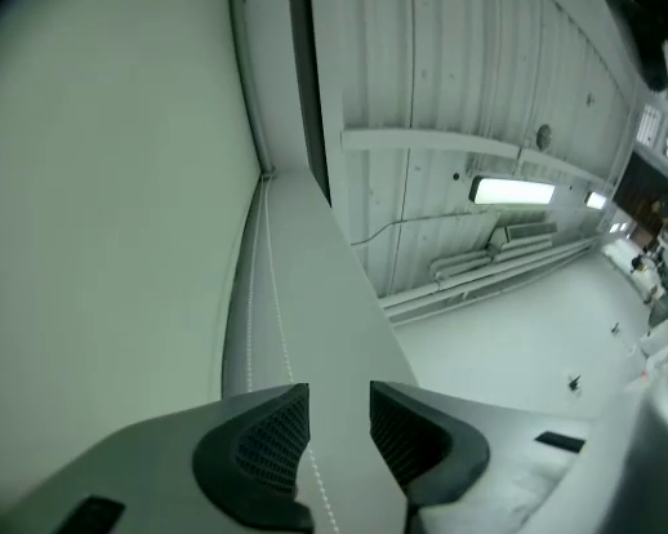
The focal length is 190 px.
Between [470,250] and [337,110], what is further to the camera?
[470,250]

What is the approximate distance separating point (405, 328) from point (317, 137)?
1841 mm

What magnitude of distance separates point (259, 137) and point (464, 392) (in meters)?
2.446

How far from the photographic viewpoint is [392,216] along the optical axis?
5.145ft

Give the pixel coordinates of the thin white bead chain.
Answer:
[284, 347]

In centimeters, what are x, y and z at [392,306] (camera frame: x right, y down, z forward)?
(51.3, 34.1, 162.6)

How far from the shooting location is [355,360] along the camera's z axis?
21.8cm

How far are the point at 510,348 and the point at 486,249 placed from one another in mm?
1252

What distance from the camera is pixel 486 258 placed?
1924mm

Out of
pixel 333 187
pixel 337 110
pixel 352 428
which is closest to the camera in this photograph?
pixel 352 428

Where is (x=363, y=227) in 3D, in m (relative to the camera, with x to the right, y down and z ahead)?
(0.236, -0.326, 1.583)

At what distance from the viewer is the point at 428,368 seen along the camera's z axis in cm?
163.0

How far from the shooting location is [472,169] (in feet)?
4.589

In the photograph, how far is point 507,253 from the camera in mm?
1845

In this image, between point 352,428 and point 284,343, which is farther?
point 284,343

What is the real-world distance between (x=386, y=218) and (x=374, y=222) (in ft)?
0.340

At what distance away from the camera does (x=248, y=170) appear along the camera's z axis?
0.590 metres

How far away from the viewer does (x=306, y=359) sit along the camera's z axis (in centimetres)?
22.6
